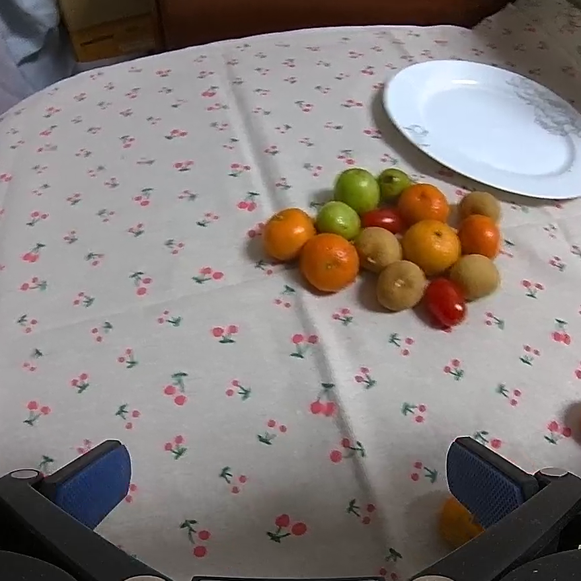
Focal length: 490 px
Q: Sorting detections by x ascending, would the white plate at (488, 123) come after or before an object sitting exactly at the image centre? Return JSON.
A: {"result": "after"}
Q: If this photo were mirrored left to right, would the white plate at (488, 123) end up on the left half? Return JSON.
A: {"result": "yes"}
